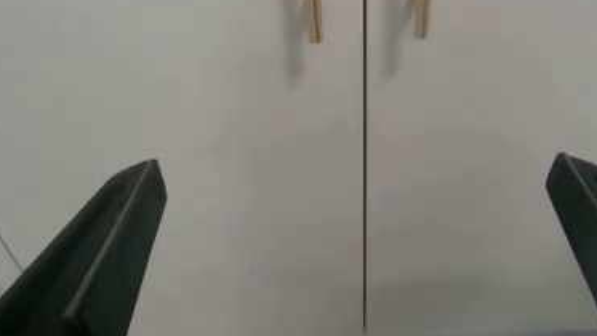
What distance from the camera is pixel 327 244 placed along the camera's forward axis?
635mm

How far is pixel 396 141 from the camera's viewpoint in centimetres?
53.8

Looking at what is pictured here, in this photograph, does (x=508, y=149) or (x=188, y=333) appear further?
(x=188, y=333)

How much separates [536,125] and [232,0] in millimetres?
324

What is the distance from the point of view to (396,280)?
681 mm

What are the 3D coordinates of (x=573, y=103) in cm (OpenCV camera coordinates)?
(27.5, -6.5, 51.0)

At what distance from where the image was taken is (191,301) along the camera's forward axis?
704 mm

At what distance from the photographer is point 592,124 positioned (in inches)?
20.68

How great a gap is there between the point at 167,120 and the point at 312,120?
5.67 inches

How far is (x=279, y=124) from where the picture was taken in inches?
20.73

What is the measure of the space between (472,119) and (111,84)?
35.3cm

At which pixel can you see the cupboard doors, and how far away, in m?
(210, 144), 0.543 m

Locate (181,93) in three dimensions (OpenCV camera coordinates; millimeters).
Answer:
(-110, -70, 507)

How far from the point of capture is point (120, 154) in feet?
1.80

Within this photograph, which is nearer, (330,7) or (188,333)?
(330,7)

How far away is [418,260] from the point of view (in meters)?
0.65

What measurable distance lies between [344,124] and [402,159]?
7.8cm

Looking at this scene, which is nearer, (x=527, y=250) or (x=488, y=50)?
(x=488, y=50)
